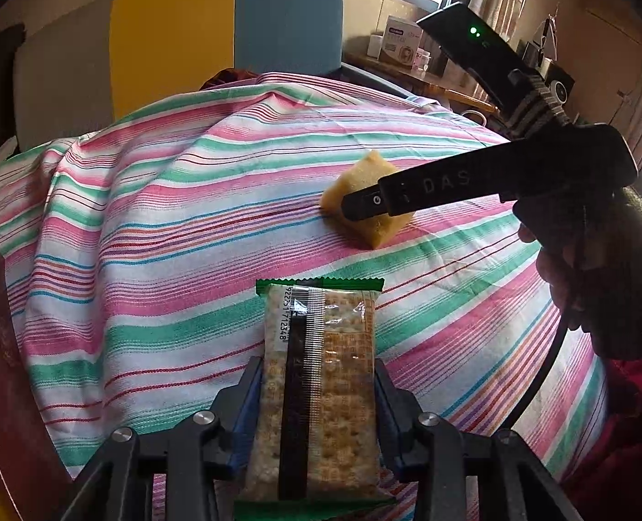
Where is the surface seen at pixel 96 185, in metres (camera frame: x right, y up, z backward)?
(-0.217, 0.081, -0.203)

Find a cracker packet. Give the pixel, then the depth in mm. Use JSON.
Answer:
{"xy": [317, 392], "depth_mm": 94}

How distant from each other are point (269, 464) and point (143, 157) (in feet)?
0.896

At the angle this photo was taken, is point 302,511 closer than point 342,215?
Yes

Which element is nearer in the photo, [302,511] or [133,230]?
[302,511]

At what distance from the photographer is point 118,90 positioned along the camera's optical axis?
0.542 metres

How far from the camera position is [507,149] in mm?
84

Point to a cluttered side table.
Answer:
(413, 49)

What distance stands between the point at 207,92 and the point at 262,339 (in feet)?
1.026

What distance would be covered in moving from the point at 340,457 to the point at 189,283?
11.5 cm

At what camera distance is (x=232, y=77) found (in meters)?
0.498

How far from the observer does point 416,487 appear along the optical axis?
89 mm

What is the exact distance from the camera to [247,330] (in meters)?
0.131

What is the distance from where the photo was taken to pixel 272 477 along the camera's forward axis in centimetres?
7.4

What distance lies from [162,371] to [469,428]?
152 millimetres

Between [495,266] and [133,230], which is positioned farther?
[495,266]

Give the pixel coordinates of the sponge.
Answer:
(358, 186)

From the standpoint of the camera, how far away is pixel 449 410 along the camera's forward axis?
11.7cm

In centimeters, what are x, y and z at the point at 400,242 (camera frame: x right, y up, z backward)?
(5.8, 1.4, -20.1)

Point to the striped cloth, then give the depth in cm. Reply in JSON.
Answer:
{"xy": [162, 255], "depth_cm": 15.0}

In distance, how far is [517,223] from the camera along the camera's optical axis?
0.886 feet
